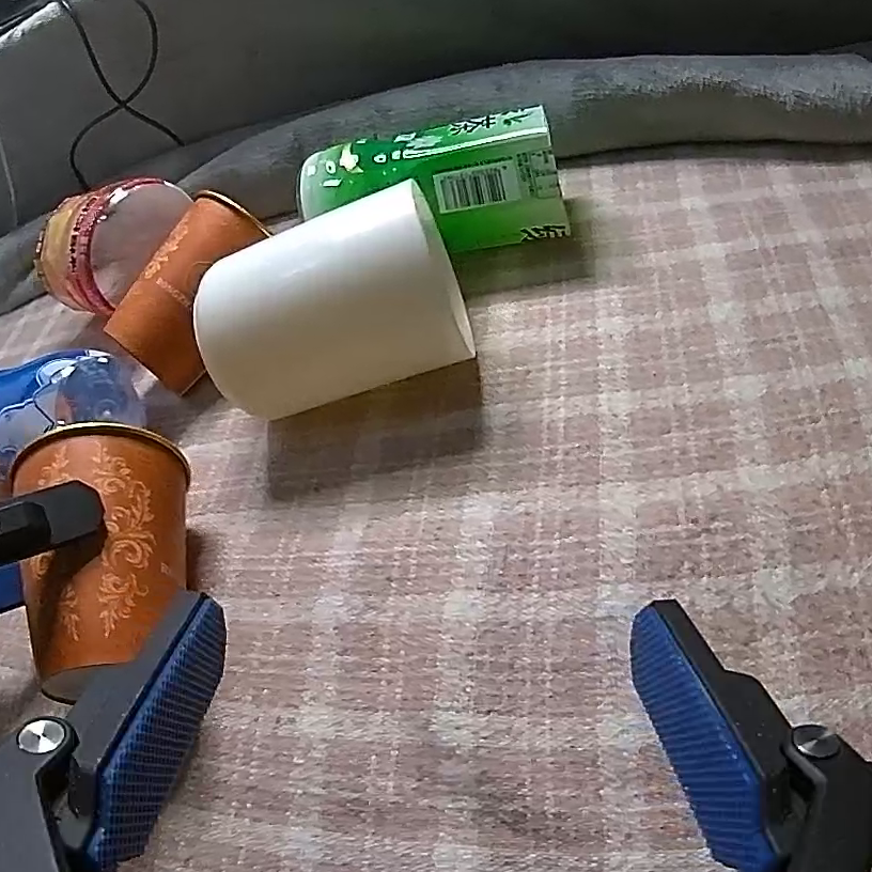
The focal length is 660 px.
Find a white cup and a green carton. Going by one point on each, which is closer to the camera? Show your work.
White cup: at (349, 300), depth ≈ 22.1 cm
Green carton: at (485, 175), depth ≈ 26.0 cm
Compare the depths: 22.1 < 26.0
Answer: white cup
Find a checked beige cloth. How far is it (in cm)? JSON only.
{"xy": [800, 398], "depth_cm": 20.3}
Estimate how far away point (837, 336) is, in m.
0.211
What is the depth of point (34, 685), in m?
0.232
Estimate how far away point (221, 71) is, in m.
0.357
